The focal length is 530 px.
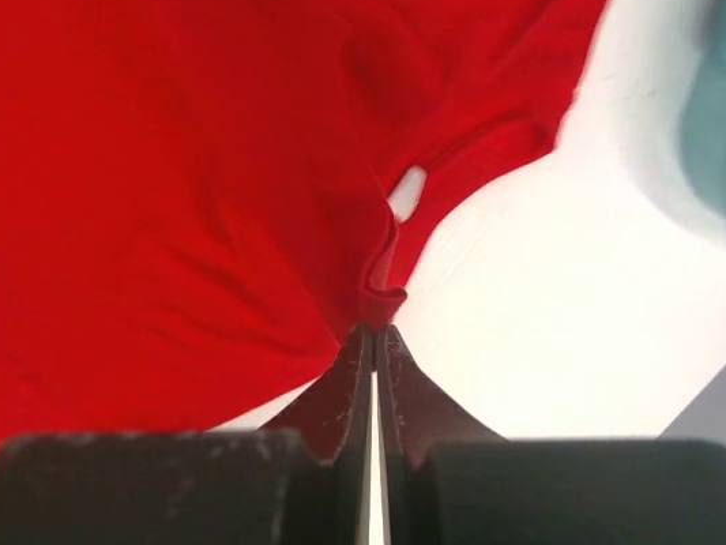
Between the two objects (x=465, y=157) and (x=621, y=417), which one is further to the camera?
(x=621, y=417)

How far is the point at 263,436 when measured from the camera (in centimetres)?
3.2

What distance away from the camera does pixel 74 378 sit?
282mm

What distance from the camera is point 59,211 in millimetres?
257

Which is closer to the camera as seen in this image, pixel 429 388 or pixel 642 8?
pixel 429 388

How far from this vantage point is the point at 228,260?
0.893ft

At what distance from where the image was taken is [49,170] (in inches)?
9.80

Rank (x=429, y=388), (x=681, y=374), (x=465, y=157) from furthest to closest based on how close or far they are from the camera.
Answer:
(x=681, y=374) > (x=465, y=157) > (x=429, y=388)

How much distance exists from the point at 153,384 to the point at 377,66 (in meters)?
0.21

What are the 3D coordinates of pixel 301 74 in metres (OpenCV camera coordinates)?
(-0.028, -0.093, 0.245)

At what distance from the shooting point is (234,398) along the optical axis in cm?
29.8

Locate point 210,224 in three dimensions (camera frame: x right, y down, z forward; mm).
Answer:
(-76, -24, 267)

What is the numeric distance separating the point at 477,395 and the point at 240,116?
0.726 feet

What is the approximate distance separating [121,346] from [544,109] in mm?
254

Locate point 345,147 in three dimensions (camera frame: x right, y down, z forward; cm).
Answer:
(-0.8, -6.0, 25.3)

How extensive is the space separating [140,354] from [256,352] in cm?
6.2

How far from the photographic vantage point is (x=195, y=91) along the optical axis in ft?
0.80

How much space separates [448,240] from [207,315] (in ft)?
0.45

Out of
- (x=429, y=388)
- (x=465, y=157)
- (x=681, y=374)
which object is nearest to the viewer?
(x=429, y=388)

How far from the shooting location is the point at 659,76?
278 mm

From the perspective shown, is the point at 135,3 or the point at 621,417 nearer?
the point at 135,3

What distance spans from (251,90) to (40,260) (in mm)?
136

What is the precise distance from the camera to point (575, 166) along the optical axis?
290 millimetres
